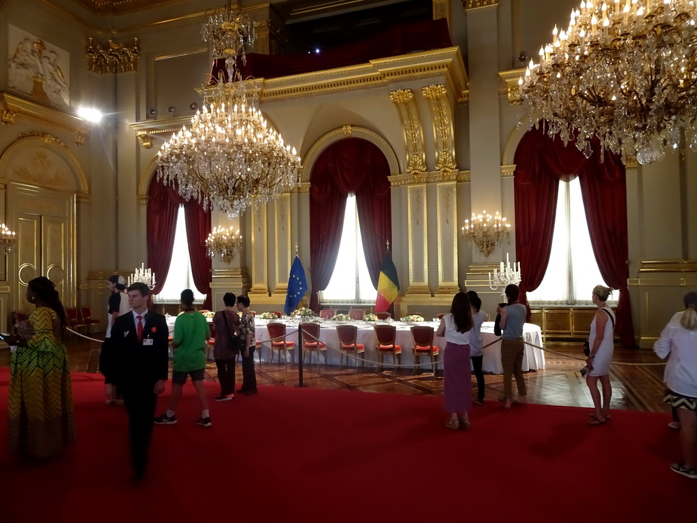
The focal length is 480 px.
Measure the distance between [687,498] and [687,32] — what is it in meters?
3.81

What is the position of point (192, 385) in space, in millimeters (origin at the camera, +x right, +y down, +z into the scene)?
(-2182, 1725, 6641)

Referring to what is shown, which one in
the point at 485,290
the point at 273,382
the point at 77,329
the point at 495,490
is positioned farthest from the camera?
the point at 77,329

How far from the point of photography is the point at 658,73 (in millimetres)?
4414

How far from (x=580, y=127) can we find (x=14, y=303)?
11742 mm

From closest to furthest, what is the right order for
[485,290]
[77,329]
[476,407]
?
[476,407], [485,290], [77,329]

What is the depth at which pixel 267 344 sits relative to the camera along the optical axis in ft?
27.7

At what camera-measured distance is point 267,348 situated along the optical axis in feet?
28.0

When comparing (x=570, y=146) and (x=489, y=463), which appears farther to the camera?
(x=570, y=146)

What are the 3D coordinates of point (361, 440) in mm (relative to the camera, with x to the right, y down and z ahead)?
(112, 1599, 4238)

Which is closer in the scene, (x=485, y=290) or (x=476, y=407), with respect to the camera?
(x=476, y=407)

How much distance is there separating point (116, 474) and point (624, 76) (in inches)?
221

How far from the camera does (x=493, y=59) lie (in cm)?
986

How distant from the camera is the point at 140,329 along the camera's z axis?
3584 millimetres

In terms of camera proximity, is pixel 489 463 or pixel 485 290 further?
pixel 485 290

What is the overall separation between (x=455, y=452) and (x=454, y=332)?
107 cm

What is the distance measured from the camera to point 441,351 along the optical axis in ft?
24.0

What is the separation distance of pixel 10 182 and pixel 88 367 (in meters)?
5.43

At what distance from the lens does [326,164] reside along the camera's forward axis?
11328mm

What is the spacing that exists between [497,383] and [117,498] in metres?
4.90

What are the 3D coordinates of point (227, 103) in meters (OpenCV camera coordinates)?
(-2.32, -3.02, 9.08)

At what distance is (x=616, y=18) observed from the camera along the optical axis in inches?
175

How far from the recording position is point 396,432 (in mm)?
4457
